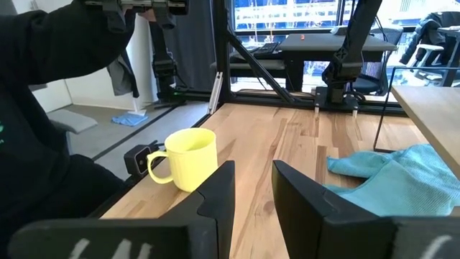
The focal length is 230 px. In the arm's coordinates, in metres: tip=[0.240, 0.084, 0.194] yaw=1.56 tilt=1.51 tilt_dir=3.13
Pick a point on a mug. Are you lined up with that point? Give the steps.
Mug: at (190, 158)
Spot straight below the gripper: below the picture
Gap right in the picture ≈ -0.082 m
Gap up in the picture ≈ 0.223 m
Picture right, in the arm's axes = (cos(yaw), sin(yaw)) = (cos(1.56), sin(1.56)) = (0.011, 1.000)
Picture up, in the arm's axes = (-sin(yaw), cos(yaw)) = (-1.000, 0.011)
Move = gap right × picture right + gap up × picture up = -0.082 × (0.011, 1.000) + 0.223 × (-1.000, 0.011) = (-0.224, -0.080) m
Goal = tip + move = (0.240, 0.084) + (-0.224, -0.080) = (0.016, 0.004) m
Length of the move = √((-0.224)² + (-0.080)²) = 0.238 m
Lined up (within 0.02 m)? 0.238 ≥ 0.02, so no
